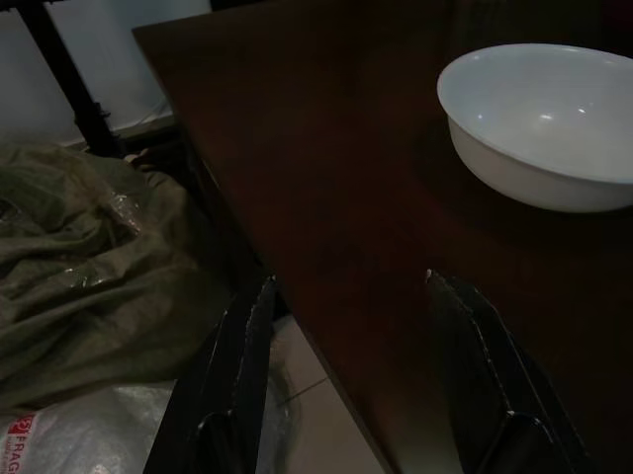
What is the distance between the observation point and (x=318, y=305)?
0.642 ft

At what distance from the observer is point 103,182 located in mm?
696

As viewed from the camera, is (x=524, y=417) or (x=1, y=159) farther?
(x=1, y=159)

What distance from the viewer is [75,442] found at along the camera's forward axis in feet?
1.697

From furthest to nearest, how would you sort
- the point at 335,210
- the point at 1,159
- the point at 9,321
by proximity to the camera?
the point at 1,159, the point at 9,321, the point at 335,210

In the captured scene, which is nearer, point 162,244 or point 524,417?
point 524,417

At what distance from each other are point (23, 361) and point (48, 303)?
0.264ft

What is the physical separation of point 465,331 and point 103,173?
0.766 m

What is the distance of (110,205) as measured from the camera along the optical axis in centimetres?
67.4

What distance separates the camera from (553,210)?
8.62 inches

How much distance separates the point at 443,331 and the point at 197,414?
0.057 metres

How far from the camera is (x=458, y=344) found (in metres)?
0.086

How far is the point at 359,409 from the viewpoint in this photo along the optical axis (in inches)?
6.41

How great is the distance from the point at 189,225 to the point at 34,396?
32.9 centimetres

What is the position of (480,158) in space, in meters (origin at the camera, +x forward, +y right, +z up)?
(0.215, 0.085, 0.041)

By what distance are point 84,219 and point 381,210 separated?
598mm

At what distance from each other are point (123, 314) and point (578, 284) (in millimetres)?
579

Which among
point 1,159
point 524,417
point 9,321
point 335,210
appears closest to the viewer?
point 524,417

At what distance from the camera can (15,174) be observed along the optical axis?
668 millimetres

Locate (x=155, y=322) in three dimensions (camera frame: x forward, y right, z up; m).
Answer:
(0.614, -0.252, -0.134)

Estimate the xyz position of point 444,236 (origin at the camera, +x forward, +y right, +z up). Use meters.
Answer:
(0.221, 0.068, -0.001)

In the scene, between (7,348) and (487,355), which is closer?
(487,355)

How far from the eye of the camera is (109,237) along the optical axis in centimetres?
65.2
